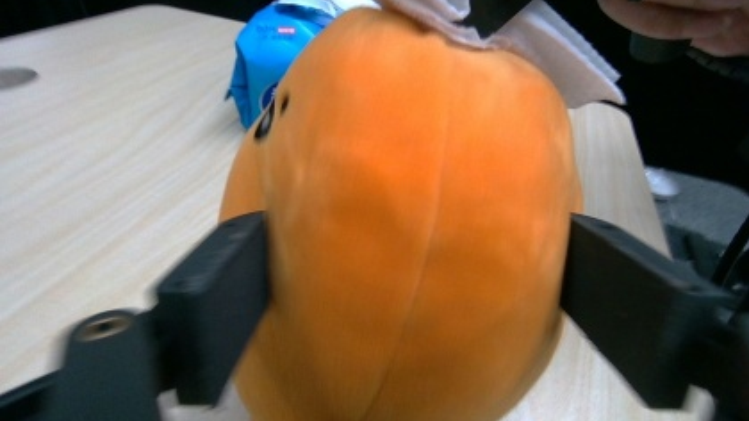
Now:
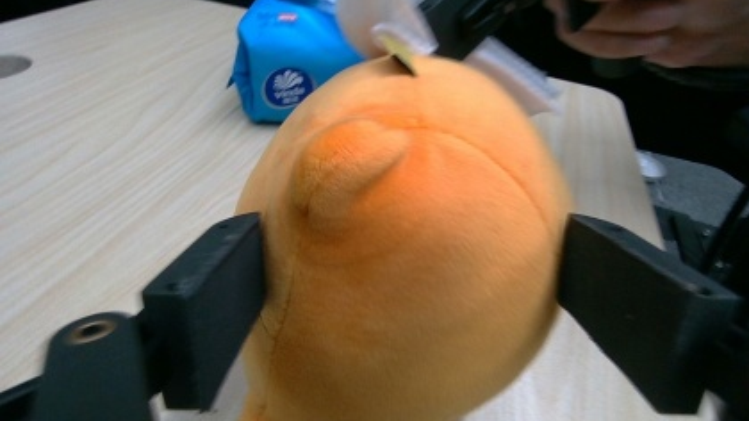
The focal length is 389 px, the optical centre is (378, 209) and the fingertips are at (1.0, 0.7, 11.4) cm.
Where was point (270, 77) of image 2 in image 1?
[267, 90]
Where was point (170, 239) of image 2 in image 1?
[157, 253]
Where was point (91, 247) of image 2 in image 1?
[77, 259]
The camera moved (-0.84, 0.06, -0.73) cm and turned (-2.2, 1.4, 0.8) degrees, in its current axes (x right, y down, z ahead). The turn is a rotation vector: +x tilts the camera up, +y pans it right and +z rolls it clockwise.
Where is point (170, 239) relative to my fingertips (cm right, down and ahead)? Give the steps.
In image 1: (157, 253)
Lens distortion: small
With the camera's turn undone = (157, 253) rotated by (2.2, -1.4, -0.8) degrees = (146, 242)
Parallax in x = 146 - 170 = -24 px
Pixels from centre = 146 - 378 = -232 px
Depth = (focal length * move right - pixels from centre * move ahead) / parallax = (389 * (-0.84) - (-232) * (-0.73)) / (-24) = (-326.76 - 169.36) / (-24) = -496.12 / (-24) = 20.7 cm
Right of the camera ~ -11.2 cm
Down from the camera ~ 1.7 cm
From the fingertips = (right, down, depth) - fingertips = (-11.2, 1.7, 20.7) - (1.0, 0.7, 11.4) = (-12.2, 1.0, 9.3) cm
Between the fingers? no
